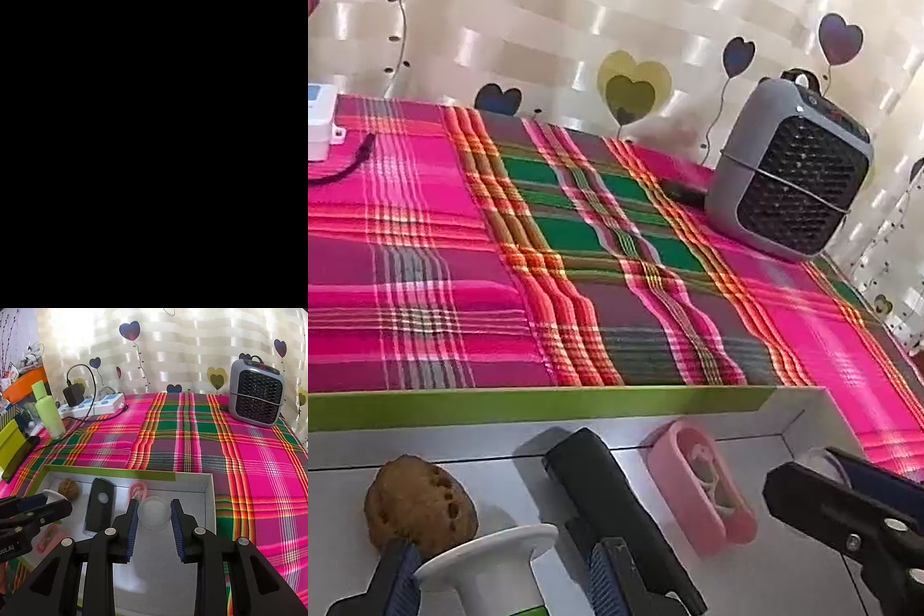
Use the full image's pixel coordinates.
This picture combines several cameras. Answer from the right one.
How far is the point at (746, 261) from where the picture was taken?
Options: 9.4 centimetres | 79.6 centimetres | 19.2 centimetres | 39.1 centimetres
39.1 centimetres
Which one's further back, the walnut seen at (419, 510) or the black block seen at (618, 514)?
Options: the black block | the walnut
the black block
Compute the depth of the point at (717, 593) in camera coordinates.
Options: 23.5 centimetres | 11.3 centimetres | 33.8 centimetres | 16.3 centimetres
16.3 centimetres
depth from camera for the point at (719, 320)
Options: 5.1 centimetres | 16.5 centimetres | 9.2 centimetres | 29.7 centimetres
29.7 centimetres
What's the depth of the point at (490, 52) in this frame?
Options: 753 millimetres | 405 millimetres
405 millimetres
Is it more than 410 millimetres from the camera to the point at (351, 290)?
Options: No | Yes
No
